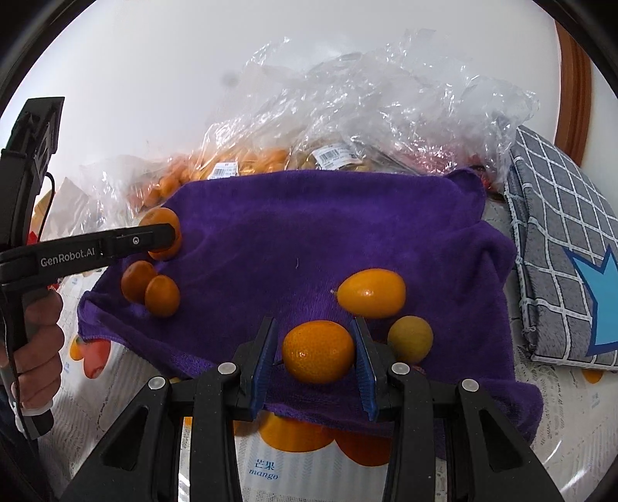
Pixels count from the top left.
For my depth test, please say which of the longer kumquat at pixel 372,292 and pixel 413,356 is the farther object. longer kumquat at pixel 372,292
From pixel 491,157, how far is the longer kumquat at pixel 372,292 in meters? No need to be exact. 0.21
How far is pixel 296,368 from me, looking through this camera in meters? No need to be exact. 0.09
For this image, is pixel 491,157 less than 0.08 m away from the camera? No
